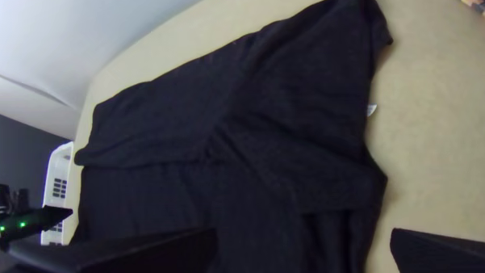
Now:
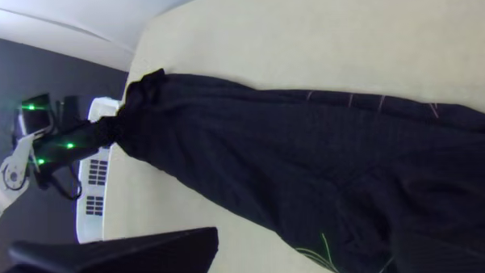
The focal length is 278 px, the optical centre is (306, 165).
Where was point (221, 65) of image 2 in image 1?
[140, 79]
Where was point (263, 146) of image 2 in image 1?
[159, 105]
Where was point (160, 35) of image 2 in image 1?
[103, 80]
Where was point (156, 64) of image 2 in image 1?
[100, 99]
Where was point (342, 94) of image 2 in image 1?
[196, 61]
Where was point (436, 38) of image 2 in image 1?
[242, 16]
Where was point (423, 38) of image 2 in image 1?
[236, 19]
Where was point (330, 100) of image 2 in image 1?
[191, 66]
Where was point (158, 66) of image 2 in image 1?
[102, 100]
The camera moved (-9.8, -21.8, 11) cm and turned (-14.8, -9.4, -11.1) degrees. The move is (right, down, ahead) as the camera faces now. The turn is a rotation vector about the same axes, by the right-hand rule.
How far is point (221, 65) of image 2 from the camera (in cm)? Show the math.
In image 1: (140, 79)
Lens distortion: too large to triangulate
Estimated depth ≈ 34.6 cm
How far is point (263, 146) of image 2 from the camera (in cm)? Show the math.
In image 1: (159, 105)
Lens distortion: too large to triangulate
Estimated depth ≈ 27.7 cm
